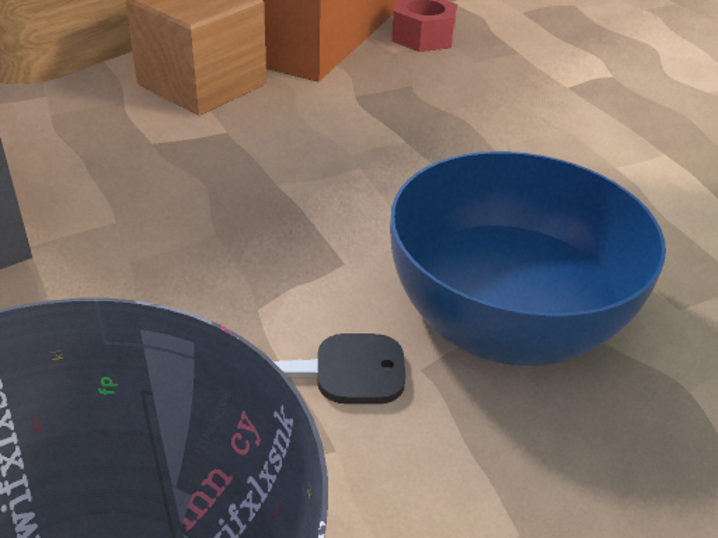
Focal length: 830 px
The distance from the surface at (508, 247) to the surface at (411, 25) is 178 millimeters.
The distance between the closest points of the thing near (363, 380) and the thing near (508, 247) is 11 millimeters.
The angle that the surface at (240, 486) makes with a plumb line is 27 degrees.
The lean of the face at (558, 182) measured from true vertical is 8 degrees.
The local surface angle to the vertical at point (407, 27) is 0 degrees.
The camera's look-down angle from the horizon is 40 degrees.
